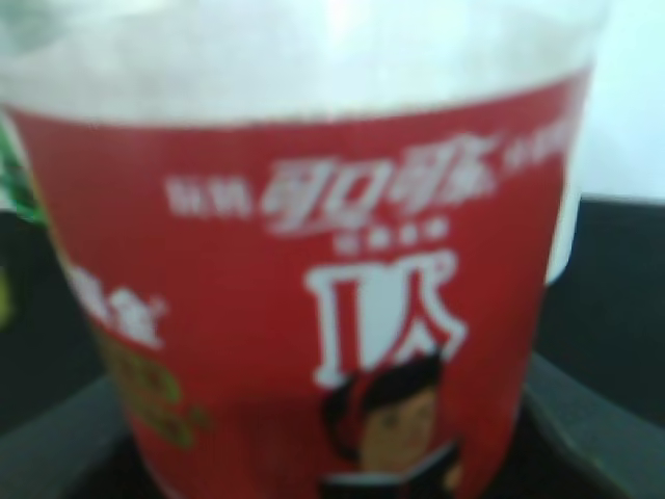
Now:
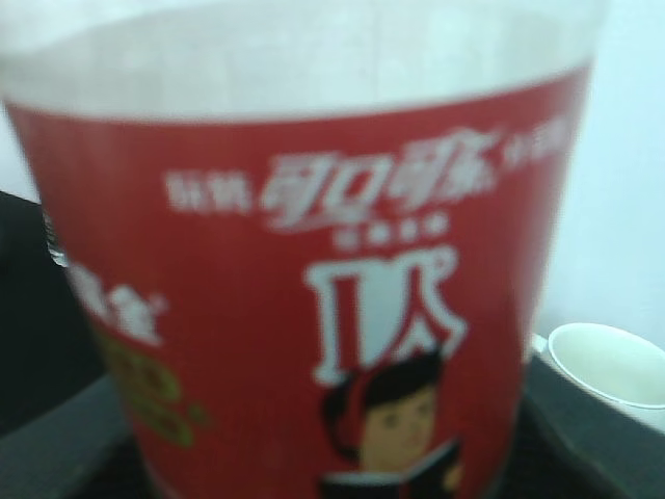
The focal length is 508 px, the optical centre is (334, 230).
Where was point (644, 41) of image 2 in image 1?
out of view
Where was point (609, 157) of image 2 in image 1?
out of view
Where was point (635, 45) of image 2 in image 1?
out of view
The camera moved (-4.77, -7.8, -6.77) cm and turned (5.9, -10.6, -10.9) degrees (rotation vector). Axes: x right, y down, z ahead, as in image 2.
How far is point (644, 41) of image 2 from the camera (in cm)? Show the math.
Match in image 1: out of view, so can't triangulate
Estimated depth ≈ 42.8 cm
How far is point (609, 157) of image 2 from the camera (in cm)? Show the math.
Match in image 1: out of view, so can't triangulate
Estimated depth ≈ 47.0 cm
